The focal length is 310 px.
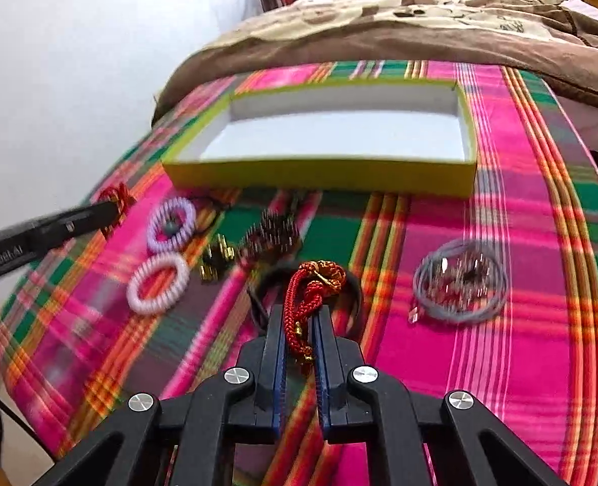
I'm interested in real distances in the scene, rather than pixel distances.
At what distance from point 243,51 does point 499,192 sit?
34.70 inches

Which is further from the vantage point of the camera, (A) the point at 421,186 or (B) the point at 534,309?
(A) the point at 421,186

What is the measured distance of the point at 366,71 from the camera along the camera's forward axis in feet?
1.282

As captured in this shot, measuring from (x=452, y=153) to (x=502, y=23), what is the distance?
0.987 m

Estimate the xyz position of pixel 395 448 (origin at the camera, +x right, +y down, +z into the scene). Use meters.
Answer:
(0.020, 0.043, 0.052)

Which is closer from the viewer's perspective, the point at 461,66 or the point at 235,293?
the point at 235,293

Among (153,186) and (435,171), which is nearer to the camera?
(435,171)

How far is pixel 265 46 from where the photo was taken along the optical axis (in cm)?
80.0

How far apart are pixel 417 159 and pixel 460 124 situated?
112 millimetres

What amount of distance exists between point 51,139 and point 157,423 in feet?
4.936

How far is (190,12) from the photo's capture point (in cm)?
153.9

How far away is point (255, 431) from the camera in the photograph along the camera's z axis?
0.066m

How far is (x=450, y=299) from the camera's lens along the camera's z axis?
0.494 ft

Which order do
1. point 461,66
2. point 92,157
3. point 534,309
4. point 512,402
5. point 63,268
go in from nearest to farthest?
point 512,402, point 534,309, point 63,268, point 461,66, point 92,157

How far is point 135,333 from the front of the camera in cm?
19.3

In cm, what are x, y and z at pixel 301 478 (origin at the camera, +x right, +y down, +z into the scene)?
(0.1, 11.0, 11.5)

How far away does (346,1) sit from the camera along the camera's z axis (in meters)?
1.210

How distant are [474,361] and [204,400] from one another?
0.131 meters

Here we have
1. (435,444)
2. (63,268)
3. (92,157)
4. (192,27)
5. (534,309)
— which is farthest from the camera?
(192,27)

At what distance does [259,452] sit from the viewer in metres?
0.127

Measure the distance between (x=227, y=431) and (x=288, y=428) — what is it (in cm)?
8.5

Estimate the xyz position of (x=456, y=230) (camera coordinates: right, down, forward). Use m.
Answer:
(0.104, -0.008, 0.185)

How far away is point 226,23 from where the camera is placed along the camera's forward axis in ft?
6.093
